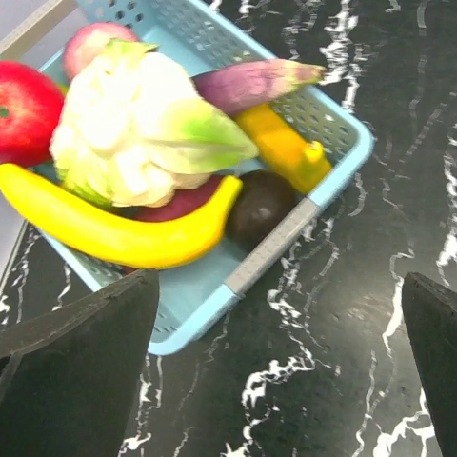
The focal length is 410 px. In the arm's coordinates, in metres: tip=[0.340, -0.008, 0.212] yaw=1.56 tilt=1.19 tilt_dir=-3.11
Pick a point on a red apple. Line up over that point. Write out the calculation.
Red apple: at (5, 104)
Going straight down, the gripper lands at: (306, 328)
Gap right in the image ~ -0.197 m
Gap up in the image ~ 0.139 m
Image right, in the arm's axes = (cos(yaw), sin(yaw)) = (cos(1.56), sin(1.56)) = (0.011, 1.000)
Image up, in the arm's axes = (-sin(yaw), cos(yaw)) = (-1.000, 0.011)
Move = gap right * image right + gap up * image up = -0.197 * (0.011, 1.000) + 0.139 * (-1.000, 0.011) = (-0.141, -0.195) m
Goal = tip + move = (0.340, -0.008) + (-0.141, -0.195) = (0.199, -0.203) m
Length of the move = sqrt((-0.141)**2 + (-0.195)**2) = 0.241 m
Lined up before moving (within 0.02 m)? 0.241 >= 0.02, so no
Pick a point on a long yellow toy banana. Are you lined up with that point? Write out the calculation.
Long yellow toy banana: at (125, 242)
Going straight down, the gripper lands at: (306, 328)
Gap right in the image ~ -0.118 m
Gap up in the image ~ 0.050 m
Image right, in the arm's axes = (cos(yaw), sin(yaw)) = (cos(1.56), sin(1.56)) = (0.011, 1.000)
Image up, in the arm's axes = (-sin(yaw), cos(yaw)) = (-1.000, 0.011)
Move = gap right * image right + gap up * image up = -0.118 * (0.011, 1.000) + 0.050 * (-1.000, 0.011) = (-0.051, -0.117) m
Goal = tip + move = (0.340, -0.008) + (-0.051, -0.117) = (0.289, -0.125) m
Length of the move = sqrt((-0.051)**2 + (-0.117)**2) = 0.128 m
Lined up (within 0.02 m)? 0.128 >= 0.02, so no
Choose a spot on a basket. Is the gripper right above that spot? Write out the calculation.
Basket: at (207, 52)
Going straight down, the gripper lands at: (306, 328)
Gap right in the image ~ -0.087 m
Gap up in the image ~ 0.247 m
Image right, in the arm's axes = (cos(yaw), sin(yaw)) = (cos(1.56), sin(1.56)) = (0.011, 1.000)
Image up, in the arm's axes = (-sin(yaw), cos(yaw)) = (-1.000, 0.011)
Move = gap right * image right + gap up * image up = -0.087 * (0.011, 1.000) + 0.247 * (-1.000, 0.011) = (-0.248, -0.084) m
Goal = tip + move = (0.340, -0.008) + (-0.248, -0.084) = (0.092, -0.092) m
Length of the move = sqrt((-0.248)**2 + (-0.084)**2) = 0.262 m
Lined up (within 0.02 m)? 0.262 >= 0.02, so no
